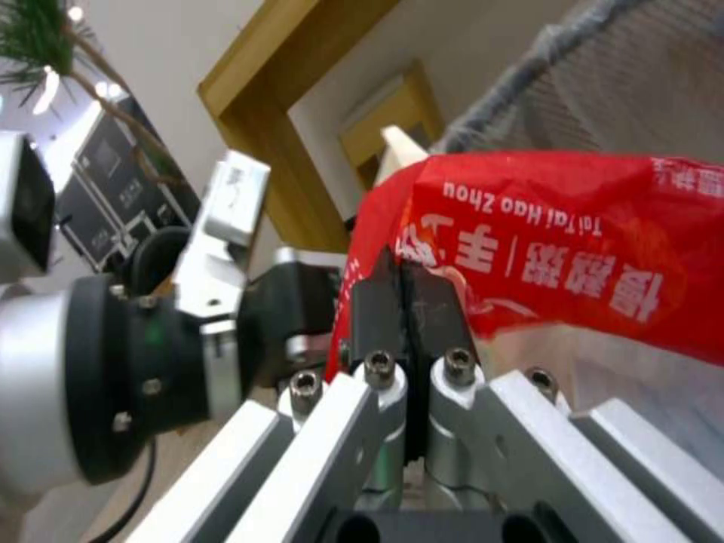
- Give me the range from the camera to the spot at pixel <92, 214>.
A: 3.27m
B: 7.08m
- A
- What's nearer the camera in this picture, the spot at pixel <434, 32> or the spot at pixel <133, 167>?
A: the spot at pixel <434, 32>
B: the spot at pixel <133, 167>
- A
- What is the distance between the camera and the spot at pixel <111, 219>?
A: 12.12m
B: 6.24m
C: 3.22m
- C
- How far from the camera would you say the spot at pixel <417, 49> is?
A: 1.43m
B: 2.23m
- A
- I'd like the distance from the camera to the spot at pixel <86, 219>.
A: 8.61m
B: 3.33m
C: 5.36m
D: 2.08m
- B
